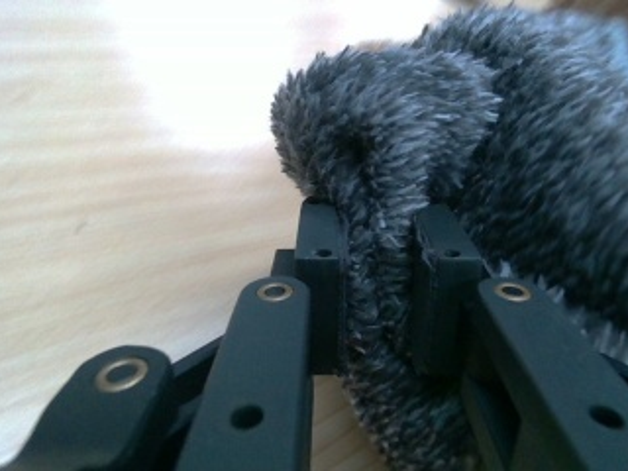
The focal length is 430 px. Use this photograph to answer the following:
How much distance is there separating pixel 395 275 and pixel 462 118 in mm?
43

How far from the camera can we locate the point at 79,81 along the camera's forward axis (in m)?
0.230

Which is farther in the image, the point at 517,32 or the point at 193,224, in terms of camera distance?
the point at 193,224

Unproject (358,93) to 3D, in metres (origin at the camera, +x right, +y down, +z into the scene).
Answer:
(0.011, -0.035, 0.103)

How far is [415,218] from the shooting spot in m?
0.097

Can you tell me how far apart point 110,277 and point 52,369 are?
0.037 meters

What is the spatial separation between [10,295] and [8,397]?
3.7 centimetres

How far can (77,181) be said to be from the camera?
191mm

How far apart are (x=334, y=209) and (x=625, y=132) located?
0.067 m

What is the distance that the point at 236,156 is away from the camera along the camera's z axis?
0.217m

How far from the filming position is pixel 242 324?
68mm

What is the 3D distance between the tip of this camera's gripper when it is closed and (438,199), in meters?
0.021

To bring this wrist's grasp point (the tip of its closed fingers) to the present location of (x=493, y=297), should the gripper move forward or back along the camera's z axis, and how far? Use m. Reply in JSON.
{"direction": "back", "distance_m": 0.035}

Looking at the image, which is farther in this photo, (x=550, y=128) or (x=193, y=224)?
(x=193, y=224)

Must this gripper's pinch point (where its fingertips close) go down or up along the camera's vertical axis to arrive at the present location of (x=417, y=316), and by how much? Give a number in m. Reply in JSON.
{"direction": "down", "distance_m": 0.022}

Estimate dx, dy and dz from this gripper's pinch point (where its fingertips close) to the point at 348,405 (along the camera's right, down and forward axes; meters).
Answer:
(0.000, 0.065, 0.044)

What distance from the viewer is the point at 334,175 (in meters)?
0.105

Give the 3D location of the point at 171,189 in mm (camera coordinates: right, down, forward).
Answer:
(-64, -21, 197)

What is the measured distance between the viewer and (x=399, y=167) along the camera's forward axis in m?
0.099

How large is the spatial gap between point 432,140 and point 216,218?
0.116 metres

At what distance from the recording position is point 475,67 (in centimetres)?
11.0

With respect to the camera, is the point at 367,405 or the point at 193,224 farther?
the point at 193,224

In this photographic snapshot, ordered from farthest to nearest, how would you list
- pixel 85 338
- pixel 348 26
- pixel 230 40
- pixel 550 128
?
1. pixel 348 26
2. pixel 230 40
3. pixel 85 338
4. pixel 550 128

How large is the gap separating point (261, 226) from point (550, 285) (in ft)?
0.413

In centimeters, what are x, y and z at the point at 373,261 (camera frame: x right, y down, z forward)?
(1.4, 0.6, 10.0)

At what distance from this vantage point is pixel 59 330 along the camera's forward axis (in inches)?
5.99

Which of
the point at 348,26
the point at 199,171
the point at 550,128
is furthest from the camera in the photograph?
the point at 348,26
